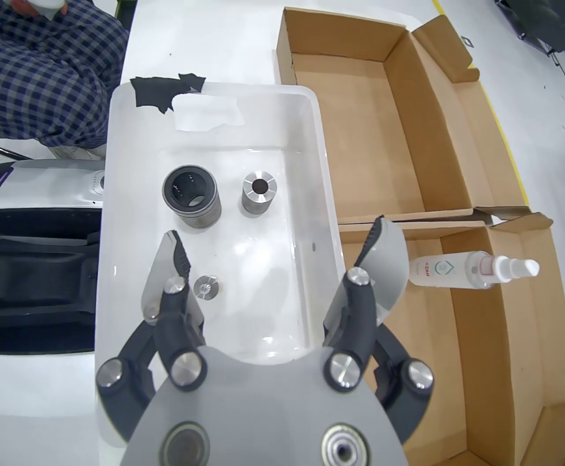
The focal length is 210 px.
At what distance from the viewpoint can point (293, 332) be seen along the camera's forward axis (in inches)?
10.16

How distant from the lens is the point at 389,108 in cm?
35.4

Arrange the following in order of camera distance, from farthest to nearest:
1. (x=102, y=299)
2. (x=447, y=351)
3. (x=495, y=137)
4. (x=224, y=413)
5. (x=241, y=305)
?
(x=495, y=137)
(x=447, y=351)
(x=241, y=305)
(x=102, y=299)
(x=224, y=413)

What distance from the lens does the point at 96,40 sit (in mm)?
403

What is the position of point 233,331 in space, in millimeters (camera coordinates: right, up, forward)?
(-50, -125, 247)

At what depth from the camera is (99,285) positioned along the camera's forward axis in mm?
151

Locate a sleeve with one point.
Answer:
(190, 200)

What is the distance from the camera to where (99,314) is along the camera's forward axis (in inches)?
5.80

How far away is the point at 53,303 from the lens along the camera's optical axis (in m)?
0.469

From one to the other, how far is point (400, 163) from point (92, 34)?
2.171 ft

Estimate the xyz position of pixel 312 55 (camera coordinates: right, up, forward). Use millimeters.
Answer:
(65, 296, 353)

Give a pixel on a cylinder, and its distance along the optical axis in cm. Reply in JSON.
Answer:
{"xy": [259, 192], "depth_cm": 24.8}

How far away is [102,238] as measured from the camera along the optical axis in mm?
159

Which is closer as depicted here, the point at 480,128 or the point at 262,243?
the point at 262,243

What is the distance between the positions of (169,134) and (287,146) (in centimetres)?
15.2

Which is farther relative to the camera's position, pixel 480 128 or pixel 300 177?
pixel 480 128

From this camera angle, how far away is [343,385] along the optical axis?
0.052 metres

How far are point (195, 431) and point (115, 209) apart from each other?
0.182m

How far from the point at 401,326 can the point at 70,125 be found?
2.124 feet

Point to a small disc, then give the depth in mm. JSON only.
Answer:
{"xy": [206, 287], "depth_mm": 207}
